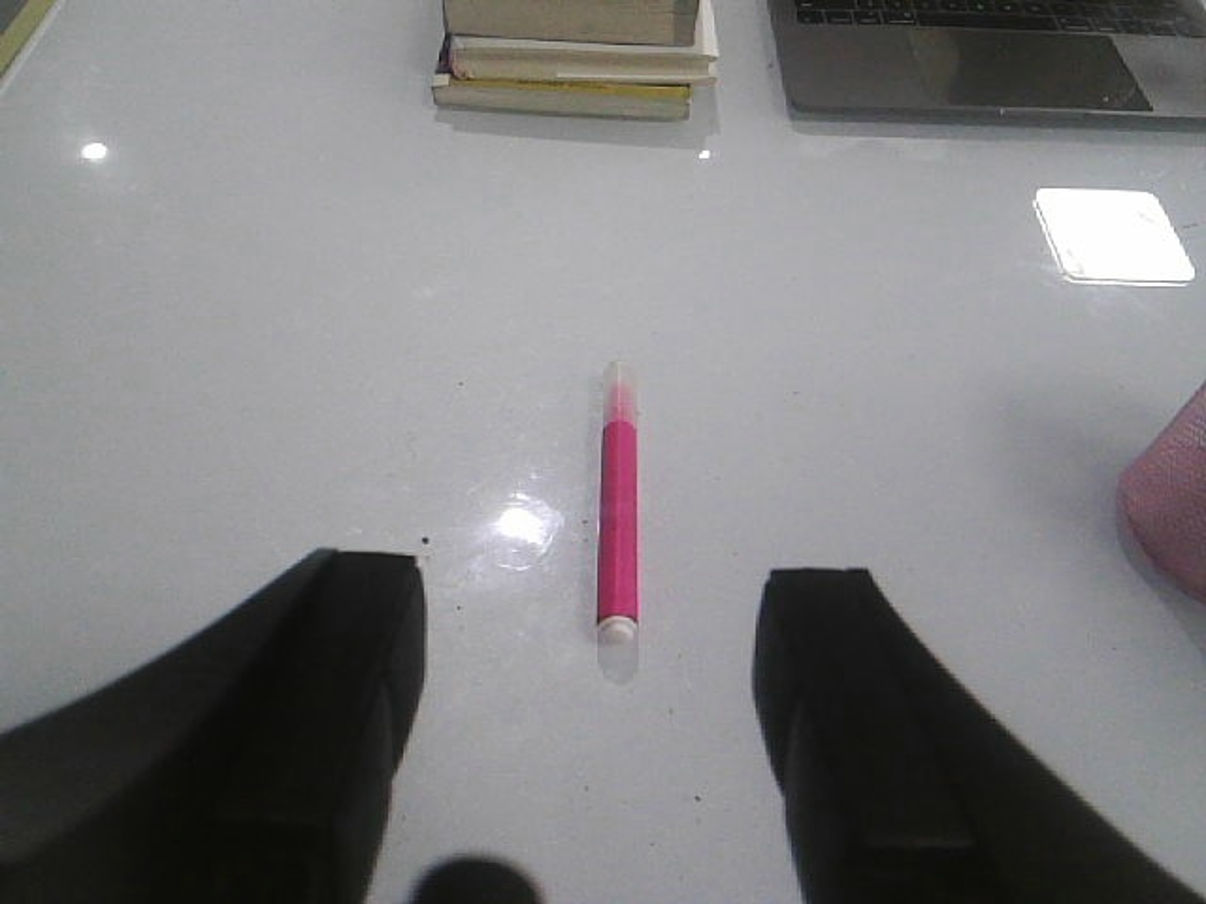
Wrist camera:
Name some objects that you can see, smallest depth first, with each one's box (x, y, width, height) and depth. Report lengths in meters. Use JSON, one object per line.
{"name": "pink marker pen", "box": [597, 362, 42, 280], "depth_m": 0.370}
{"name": "book", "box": [448, 0, 270, 85], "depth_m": 0.543}
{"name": "book", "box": [432, 41, 260, 80], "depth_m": 0.550}
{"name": "laptop", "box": [767, 0, 439, 124], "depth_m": 0.592}

